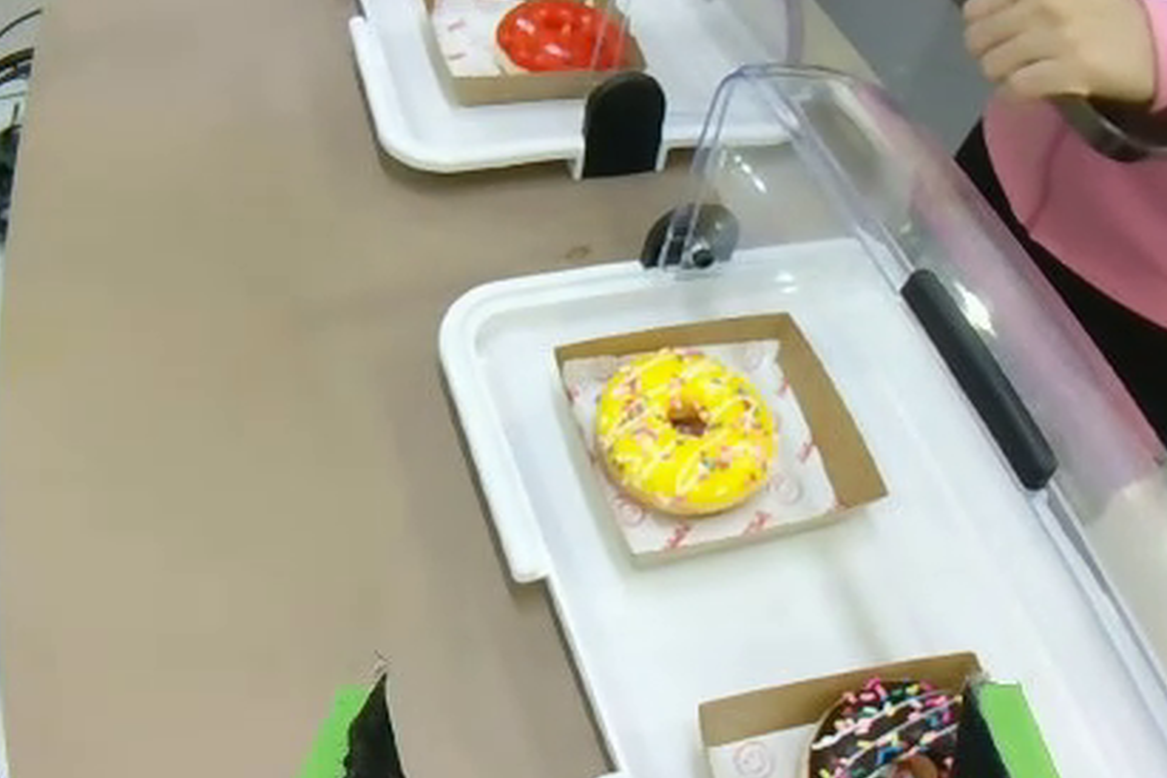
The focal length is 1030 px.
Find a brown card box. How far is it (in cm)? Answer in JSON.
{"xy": [844, 455], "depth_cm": 53.3}
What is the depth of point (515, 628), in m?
0.471
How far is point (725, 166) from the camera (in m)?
0.690
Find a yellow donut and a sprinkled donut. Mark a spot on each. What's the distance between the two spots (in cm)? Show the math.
Yellow donut: at (688, 435), depth ≈ 51.3 cm
Sprinkled donut: at (884, 748), depth ≈ 41.9 cm
Gap across the image ≈ 15.6 cm
Depth gap = 51.3 − 41.9 = 9.4 cm
Distance = √(gap across the image² + depth gap²) = √(15.6² + 9.4²) = 18.2 cm
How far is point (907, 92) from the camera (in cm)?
250.6
